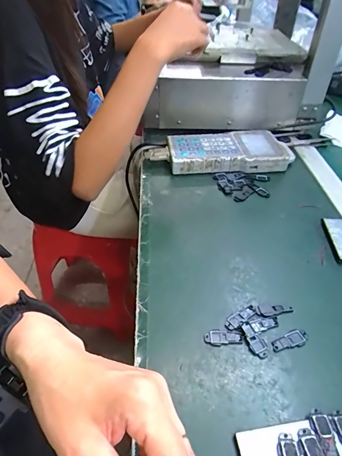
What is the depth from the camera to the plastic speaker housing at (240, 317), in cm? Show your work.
Edge pixels: (226, 328), (252, 305)
Actual size across the view ~ 3.7 cm
Apparent size = sqrt((252 - 226)**2 + (328 - 305)**2) = 35 px
Focal length ~ 320 px
Distance from the camera = focal length * actual size / apparent size = 320 * 3.7 / 35 = 33.8 cm
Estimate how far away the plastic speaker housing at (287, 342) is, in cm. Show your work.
Edge pixels: (271, 344), (307, 336)
Actual size across the view ~ 3.7 cm
Apparent size = sqrt((307 - 271)**2 + (344 - 336)**2) = 37 px
Distance from the camera = focal length * actual size / apparent size = 320 * 3.7 / 37 = 32.0 cm
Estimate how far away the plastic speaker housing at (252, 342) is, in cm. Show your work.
Edge pixels: (248, 321), (262, 358)
Actual size across the view ~ 4.1 cm
Apparent size = sqrt((262 - 248)**2 + (358 - 321)**2) = 40 px
Distance from the camera = focal length * actual size / apparent size = 320 * 4.1 / 40 = 32.8 cm
